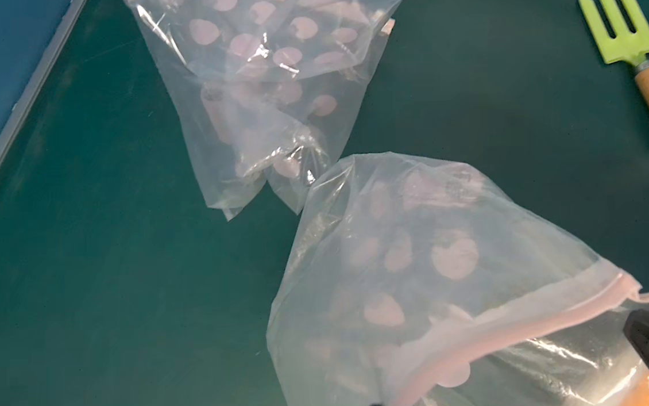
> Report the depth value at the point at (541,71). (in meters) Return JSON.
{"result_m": 0.368}
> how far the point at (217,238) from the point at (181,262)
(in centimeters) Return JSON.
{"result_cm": 3.3}
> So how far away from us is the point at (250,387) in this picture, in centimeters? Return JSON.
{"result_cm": 33.7}
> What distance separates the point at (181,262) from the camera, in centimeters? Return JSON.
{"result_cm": 35.7}
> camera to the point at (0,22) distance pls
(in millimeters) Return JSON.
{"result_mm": 382}
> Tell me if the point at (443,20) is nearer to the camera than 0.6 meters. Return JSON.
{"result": true}
